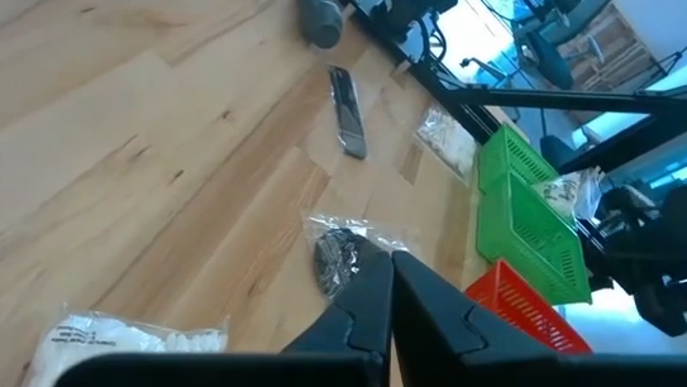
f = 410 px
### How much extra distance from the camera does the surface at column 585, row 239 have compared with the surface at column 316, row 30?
0.250 m

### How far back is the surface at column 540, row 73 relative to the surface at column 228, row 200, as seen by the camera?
2.925 m

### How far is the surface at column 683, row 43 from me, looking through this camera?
4.048 m

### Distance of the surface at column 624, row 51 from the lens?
4.304 m

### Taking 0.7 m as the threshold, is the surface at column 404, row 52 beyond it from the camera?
No

